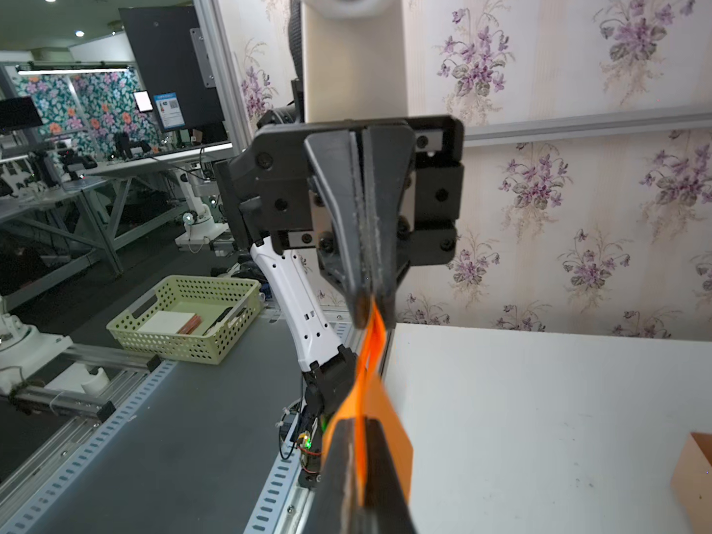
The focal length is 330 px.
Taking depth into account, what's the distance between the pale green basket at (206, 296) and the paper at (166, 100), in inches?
That's roughly 18.3in.
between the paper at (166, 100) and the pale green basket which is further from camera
My answer is the pale green basket.
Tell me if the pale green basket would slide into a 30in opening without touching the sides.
Yep.
